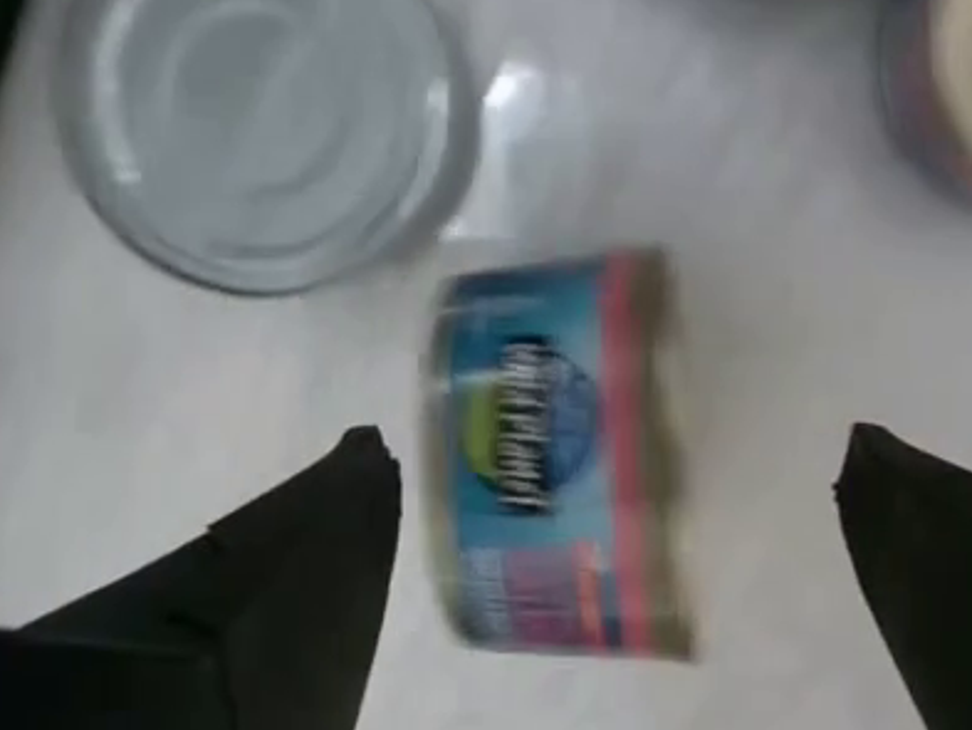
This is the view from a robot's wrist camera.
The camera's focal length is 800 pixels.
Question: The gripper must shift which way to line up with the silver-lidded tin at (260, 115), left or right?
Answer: For alignment with the silver-lidded tin at (260, 115), the direction of travel is left.

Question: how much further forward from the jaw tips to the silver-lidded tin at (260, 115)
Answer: The fingertips would draw even with the silver-lidded tin at (260, 115) after a forward move of 10.7 cm.

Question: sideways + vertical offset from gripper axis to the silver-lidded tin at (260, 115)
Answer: Aligning the claw with the silver-lidded tin at (260, 115) in the end effector's frame takes 8.1 cm to the left and 3.9 cm up.

